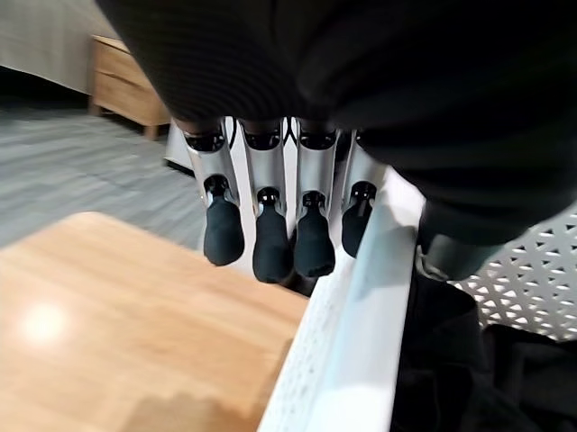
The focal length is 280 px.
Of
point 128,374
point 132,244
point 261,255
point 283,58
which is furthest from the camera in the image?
point 132,244

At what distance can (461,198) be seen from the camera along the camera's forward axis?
0.234 ft

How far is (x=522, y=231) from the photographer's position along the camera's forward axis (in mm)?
77

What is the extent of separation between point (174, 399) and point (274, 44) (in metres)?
0.34

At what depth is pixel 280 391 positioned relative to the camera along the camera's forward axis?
0.563 feet

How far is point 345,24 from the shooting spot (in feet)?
0.17

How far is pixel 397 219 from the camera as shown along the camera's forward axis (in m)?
0.11

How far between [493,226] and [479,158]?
0.086 feet

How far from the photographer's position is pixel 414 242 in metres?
0.10

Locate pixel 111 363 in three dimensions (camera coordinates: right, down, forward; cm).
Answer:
(-19.7, 14.1, 30.5)

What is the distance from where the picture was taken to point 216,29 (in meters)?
0.06

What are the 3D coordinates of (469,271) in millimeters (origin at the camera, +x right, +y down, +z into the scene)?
(61, 14, 100)

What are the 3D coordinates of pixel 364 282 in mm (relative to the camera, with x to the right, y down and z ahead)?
(24, 18, 99)

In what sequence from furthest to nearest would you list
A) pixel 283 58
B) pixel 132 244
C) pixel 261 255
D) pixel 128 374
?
pixel 132 244, pixel 128 374, pixel 261 255, pixel 283 58

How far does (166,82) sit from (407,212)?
0.09 metres

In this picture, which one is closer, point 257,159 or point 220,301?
point 257,159

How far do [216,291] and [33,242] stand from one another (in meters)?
0.25

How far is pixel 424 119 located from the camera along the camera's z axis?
5.8 centimetres

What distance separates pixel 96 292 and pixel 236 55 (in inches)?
15.77

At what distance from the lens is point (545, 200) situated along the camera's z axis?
0.06 m

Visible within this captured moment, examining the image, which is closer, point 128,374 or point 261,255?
point 261,255

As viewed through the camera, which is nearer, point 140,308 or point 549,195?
point 549,195

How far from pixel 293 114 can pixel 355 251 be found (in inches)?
2.66
